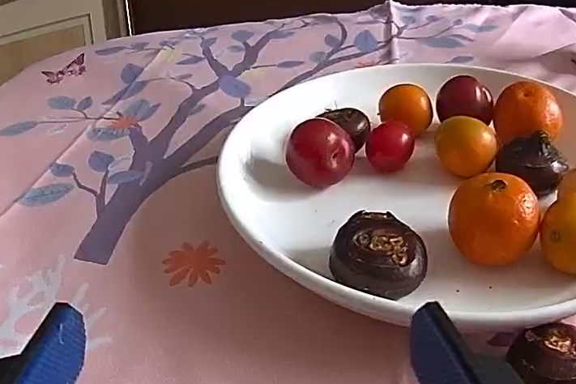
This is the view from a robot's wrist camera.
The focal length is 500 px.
Q1. Is the dark red round plum located at (317, 155) more than 60 millimeters in width?
Options: Yes | No
A1. No

Q2. Measured from the dark red round plum located at (317, 155), is the white plate located at (291, 220) up or down in the camera frame?
Options: down | up
A2. down

